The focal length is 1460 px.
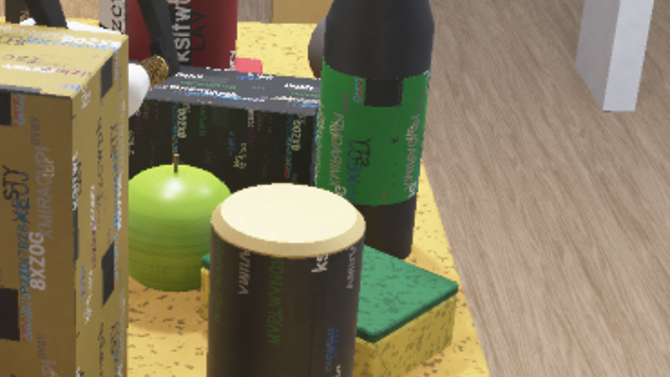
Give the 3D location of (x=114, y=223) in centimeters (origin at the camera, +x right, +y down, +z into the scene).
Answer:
(-8.6, 1.4, 56.5)

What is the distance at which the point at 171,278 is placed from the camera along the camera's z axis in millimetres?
779

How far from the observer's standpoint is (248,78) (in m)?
0.906

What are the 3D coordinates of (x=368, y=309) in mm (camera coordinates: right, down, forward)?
(16, 60, 729)

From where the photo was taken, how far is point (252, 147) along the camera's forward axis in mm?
871

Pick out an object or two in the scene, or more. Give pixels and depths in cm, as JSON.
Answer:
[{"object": "bottle", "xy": [379, 58], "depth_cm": 79.8}, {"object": "can", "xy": [281, 332], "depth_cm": 61.5}, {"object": "box", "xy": [9, 289], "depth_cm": 52.6}]

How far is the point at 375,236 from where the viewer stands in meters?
0.843

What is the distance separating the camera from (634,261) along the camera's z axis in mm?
2528

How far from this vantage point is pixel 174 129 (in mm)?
873

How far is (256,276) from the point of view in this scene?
606mm

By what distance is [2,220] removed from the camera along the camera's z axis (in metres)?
0.514
